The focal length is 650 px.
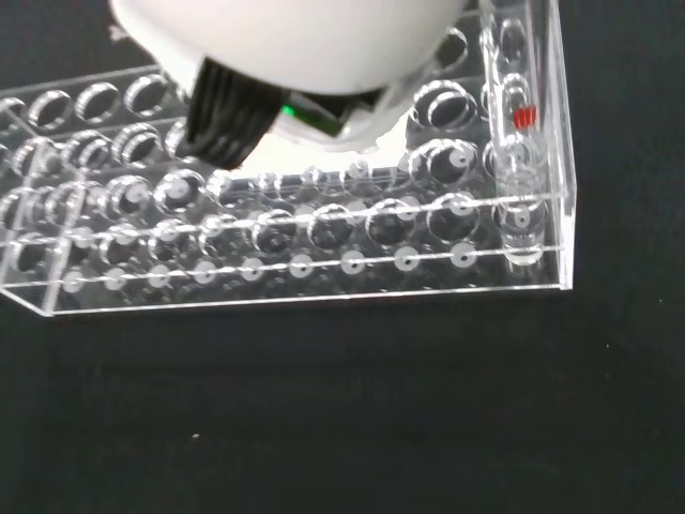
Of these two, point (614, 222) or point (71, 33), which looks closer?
point (614, 222)

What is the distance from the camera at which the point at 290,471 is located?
0.828 feet

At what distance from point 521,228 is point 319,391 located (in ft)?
0.343

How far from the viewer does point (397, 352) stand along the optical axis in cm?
26.2

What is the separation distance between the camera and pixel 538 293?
10.07 inches

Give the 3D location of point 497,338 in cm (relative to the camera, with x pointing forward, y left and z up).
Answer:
(25.3, -5.8, -3.1)

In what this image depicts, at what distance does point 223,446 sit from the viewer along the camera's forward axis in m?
0.265

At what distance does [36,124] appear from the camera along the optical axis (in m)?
0.291

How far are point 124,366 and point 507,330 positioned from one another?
168mm

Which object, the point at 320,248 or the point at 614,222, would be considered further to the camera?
the point at 320,248

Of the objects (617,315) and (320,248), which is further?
(320,248)

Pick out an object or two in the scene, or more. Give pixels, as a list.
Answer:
- test tube [518,160]
- rack [322,268]

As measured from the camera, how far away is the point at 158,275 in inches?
12.06

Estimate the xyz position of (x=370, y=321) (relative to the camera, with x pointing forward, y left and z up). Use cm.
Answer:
(27.1, -1.0, -2.6)

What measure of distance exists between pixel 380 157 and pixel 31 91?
15.7 cm

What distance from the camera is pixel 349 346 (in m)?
0.268

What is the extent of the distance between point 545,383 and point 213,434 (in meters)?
0.133

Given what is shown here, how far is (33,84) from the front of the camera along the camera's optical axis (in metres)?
0.402
